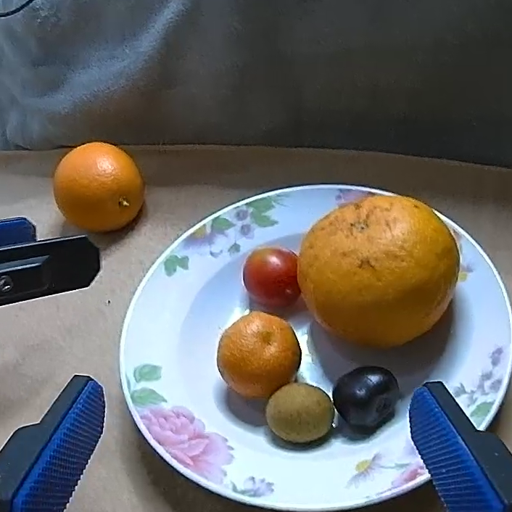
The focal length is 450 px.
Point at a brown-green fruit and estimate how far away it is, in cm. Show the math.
Position in the image: (300, 414)
Opposite edges: (265, 413), (333, 413)
Size in pixels = 333 - 265 = 68 px
Actual size ≈ 2.8 cm
Distance from the camera = focal length * actual size / size in pixels = 450 * 2.8 / 68 = 18.5 cm
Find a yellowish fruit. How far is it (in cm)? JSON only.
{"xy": [381, 260], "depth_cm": 17.0}
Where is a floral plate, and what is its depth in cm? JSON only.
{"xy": [212, 434], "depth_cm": 17.6}
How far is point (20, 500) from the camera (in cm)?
6.6
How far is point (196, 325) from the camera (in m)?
0.227
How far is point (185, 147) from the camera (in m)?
0.339
